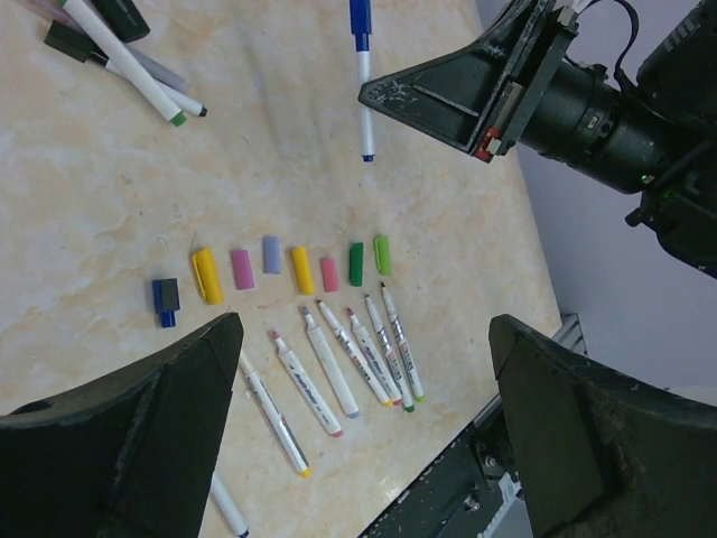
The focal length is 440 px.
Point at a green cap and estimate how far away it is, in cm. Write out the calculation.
Pixel: (382, 251)
Endpoints: (380, 235), (385, 274)
Span in the image = sqrt((385 - 380)**2 + (274 - 235)**2) = 39 px
Real span ~ 4.1 cm
Distance = focal length * real span / span in the image = 440 * 4.1 / 39 = 46.3 cm
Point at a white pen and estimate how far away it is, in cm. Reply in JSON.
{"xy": [350, 346], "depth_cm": 40.4}
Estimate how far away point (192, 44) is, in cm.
34.4
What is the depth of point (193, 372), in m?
0.109
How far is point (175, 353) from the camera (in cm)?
10.6
